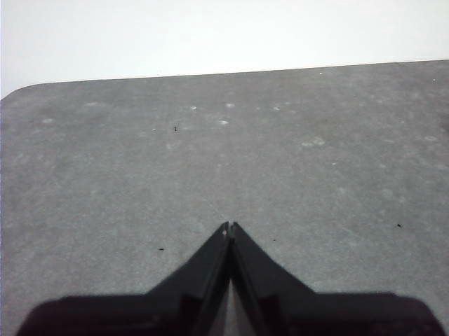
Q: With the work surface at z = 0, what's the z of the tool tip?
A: 0.118 m
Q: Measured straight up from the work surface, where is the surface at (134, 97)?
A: 0.000 m
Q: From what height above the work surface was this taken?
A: 0.213 m
